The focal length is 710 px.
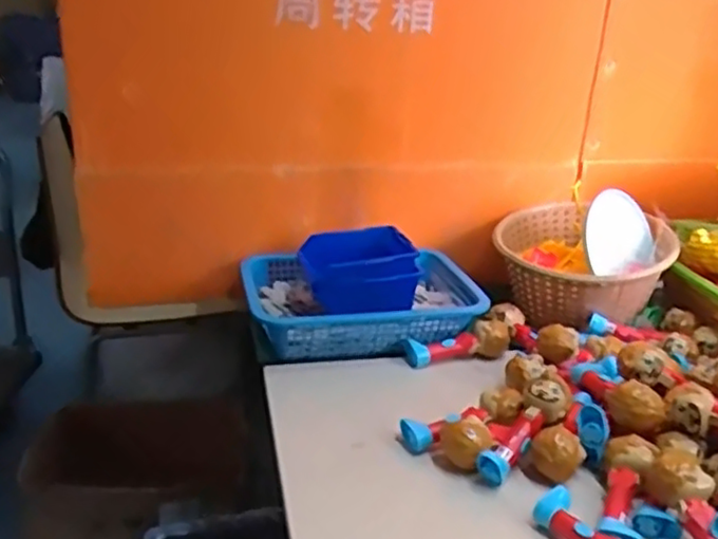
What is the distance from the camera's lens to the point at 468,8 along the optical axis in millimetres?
940

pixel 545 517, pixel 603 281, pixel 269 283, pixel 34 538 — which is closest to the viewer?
pixel 545 517

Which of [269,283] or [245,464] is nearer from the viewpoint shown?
[269,283]

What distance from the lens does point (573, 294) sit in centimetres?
88.0

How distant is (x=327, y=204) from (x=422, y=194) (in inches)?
5.76

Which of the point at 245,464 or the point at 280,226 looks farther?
the point at 245,464

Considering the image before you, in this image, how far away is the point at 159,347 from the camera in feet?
5.76

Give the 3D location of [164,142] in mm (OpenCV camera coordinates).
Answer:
(-245, -160, 891)

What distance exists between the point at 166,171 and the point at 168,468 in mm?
659

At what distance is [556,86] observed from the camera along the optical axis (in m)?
1.01

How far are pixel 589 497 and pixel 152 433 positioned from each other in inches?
37.02

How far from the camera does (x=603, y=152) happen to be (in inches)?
41.60

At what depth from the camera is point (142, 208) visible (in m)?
0.93

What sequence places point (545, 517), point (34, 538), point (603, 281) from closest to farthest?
1. point (545, 517)
2. point (603, 281)
3. point (34, 538)

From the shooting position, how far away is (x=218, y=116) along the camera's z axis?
912 mm

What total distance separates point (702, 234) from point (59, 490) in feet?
3.55

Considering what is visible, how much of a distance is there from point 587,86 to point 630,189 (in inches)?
6.59

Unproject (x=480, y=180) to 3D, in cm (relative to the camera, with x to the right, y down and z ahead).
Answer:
(18.2, -13.3, 105.6)

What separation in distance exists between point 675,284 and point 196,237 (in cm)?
67.5

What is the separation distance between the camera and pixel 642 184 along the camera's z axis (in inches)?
41.65

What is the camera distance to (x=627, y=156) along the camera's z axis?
41.90 inches

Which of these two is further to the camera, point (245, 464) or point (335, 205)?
point (245, 464)

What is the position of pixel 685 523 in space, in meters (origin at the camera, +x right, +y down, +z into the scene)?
(0.256, 0.199, 0.555)
